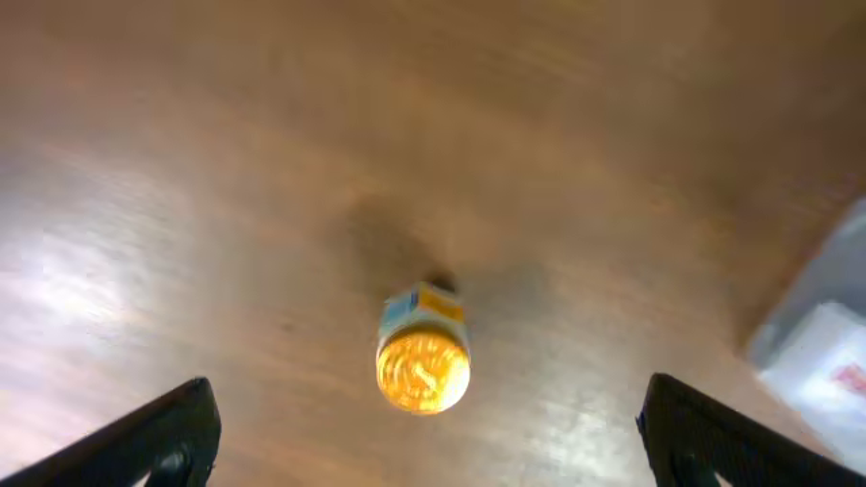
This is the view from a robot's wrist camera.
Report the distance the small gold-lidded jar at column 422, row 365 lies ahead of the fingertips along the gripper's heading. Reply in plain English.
To be level with the small gold-lidded jar at column 422, row 365, the gripper must still advance 0.077 m.
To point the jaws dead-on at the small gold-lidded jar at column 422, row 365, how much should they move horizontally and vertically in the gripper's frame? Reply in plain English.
The alignment correction needed for the small gold-lidded jar at column 422, row 365 in the gripper's frame is 0.004 m left and 0.058 m down.
